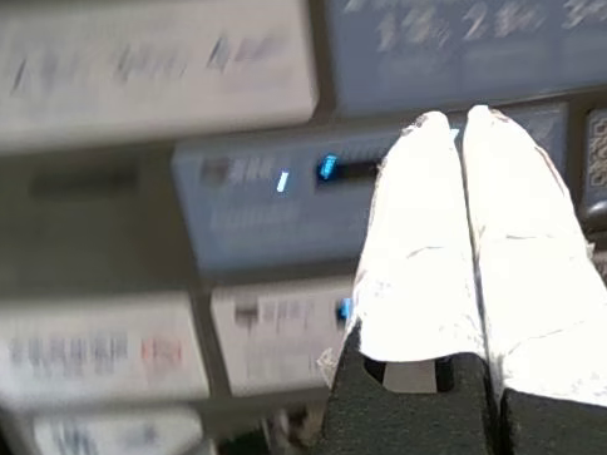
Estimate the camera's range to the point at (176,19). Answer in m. ~0.518 m.
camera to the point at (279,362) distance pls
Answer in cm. ~69.9 cm.
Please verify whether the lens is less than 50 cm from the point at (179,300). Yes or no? No.
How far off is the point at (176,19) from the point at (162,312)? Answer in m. ~0.249 m.
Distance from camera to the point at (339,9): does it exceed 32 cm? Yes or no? Yes.
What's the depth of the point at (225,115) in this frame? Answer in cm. ~55.9 cm.
